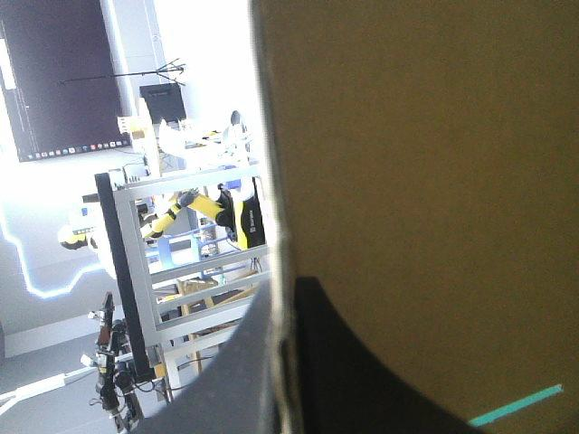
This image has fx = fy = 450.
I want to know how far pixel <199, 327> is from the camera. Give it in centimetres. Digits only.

176.1

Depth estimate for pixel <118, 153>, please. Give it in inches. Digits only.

171.1

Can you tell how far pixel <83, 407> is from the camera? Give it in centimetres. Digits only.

310.8

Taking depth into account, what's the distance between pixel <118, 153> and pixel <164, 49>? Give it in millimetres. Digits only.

1088

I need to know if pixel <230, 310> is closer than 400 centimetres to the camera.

yes

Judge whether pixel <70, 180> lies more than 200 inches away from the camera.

no

